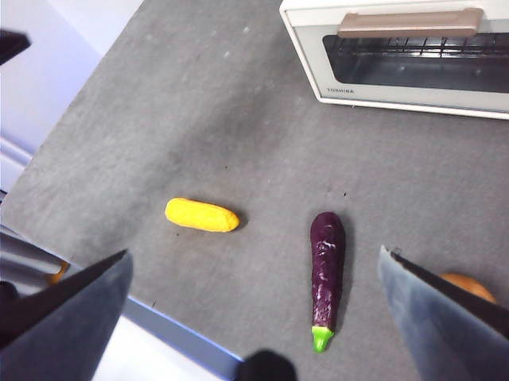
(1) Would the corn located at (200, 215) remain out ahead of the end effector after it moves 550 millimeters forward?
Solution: No.
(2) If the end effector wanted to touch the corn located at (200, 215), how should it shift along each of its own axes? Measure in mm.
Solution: 89 left / 159 down / 372 forward
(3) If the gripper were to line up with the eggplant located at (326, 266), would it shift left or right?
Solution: right
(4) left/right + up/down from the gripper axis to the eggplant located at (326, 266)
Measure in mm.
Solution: 80 right / 170 down
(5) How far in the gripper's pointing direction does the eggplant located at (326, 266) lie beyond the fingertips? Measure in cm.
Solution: 25.3
